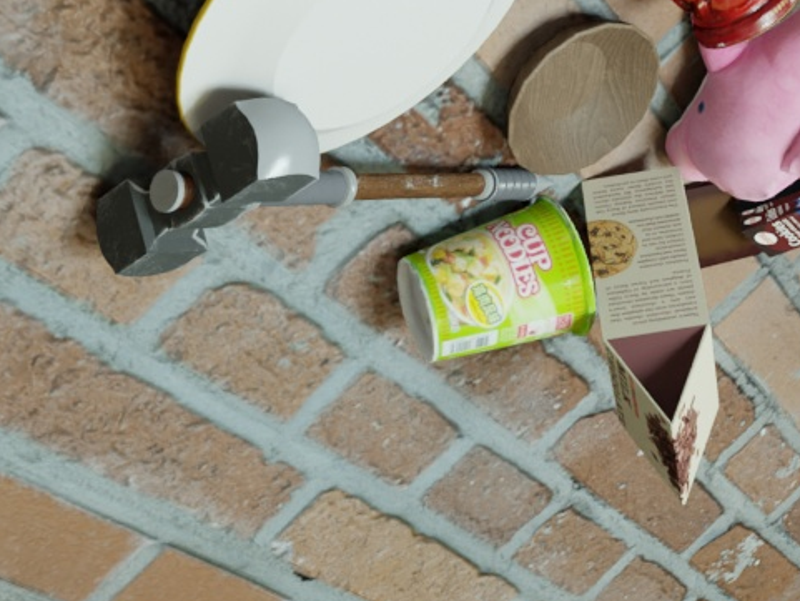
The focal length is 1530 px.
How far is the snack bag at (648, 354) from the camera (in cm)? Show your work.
Edges: (636, 172), (685, 501)
Real size ≈ 22.4 cm
Size in the image = √((685 − 636)² + (501 − 172)²) = 333 px
Distance = focal length × real size / size in the image = 1530 × 22.4 / 333 = 102.9 cm
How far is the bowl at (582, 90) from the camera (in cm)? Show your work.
Edges: (587, 26), (586, 176)
Real size ≈ 9.6 cm
Size in the image = √((587 − 586)² + (176 − 26)²) = 150 px
Distance = focal length × real size / size in the image = 1530 × 9.6 / 150 = 97.9 cm
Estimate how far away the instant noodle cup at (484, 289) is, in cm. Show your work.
Edges: (399, 297), (587, 260)
Real size ≈ 12.6 cm
Size in the image = √((587 − 399)² + (297 − 260)²) = 192 px
Distance = focal length × real size / size in the image = 1530 × 12.6 / 192 = 100.4 cm
